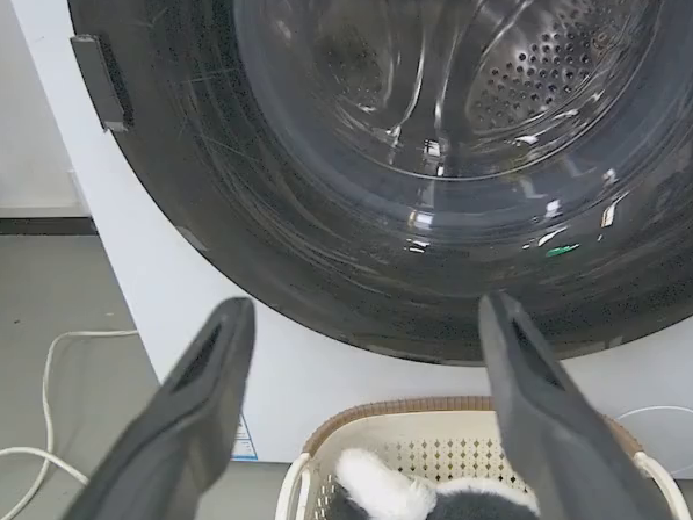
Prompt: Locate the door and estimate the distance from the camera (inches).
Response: <167, 178>, 15.8 inches

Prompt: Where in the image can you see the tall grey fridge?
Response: not found

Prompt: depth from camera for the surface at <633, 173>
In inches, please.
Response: 15.0

